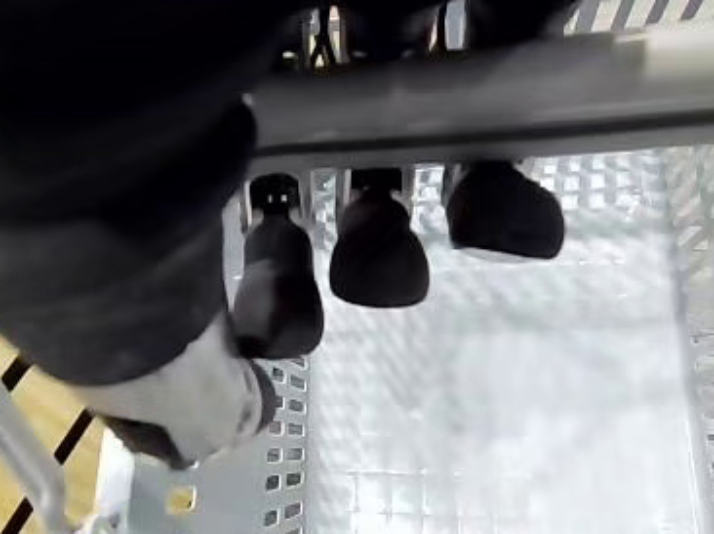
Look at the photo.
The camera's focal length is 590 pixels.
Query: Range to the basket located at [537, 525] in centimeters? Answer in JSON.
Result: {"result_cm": 32.3}
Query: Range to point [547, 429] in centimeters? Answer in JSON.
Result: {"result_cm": 33.3}
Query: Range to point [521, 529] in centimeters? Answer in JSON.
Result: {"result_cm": 32.3}
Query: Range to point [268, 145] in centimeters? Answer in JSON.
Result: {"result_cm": 8.6}
